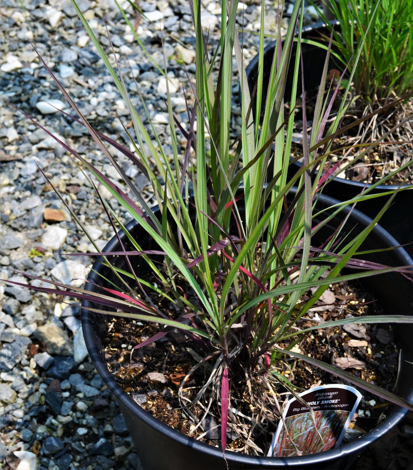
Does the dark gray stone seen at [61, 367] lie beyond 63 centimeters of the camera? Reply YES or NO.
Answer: YES
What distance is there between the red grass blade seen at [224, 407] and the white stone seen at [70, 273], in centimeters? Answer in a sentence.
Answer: From the red grass blade seen at [224, 407] to the white stone seen at [70, 273] it is 40.5 centimeters.
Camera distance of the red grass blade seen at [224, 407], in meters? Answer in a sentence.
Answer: The red grass blade seen at [224, 407] sits 0.543 meters from the camera.
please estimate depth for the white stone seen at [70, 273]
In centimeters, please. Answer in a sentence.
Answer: The white stone seen at [70, 273] has a depth from the camera of 89.7 centimeters.
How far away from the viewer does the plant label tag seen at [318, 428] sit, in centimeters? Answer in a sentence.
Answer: The plant label tag seen at [318, 428] lies at roughly 59.4 centimeters from the camera.
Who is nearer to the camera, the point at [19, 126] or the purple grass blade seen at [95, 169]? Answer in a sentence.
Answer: Of the point at [19, 126] and the purple grass blade seen at [95, 169], nearest the camera position is the purple grass blade seen at [95, 169].
